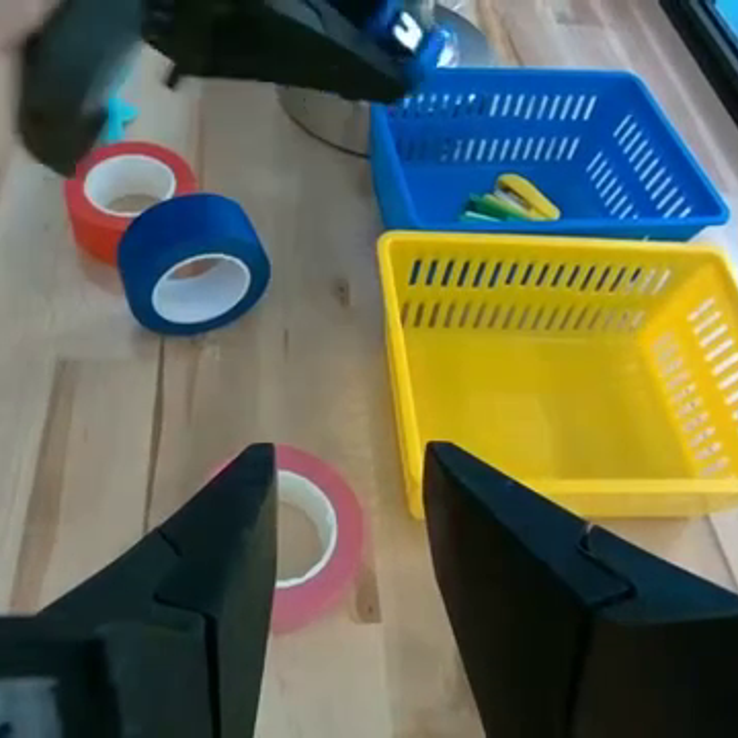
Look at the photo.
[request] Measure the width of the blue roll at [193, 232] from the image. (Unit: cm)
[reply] 5.8
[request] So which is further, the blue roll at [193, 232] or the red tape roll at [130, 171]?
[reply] red tape roll
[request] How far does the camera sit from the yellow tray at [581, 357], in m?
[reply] 0.315
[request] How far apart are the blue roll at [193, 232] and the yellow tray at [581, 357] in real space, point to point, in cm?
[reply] 18.8
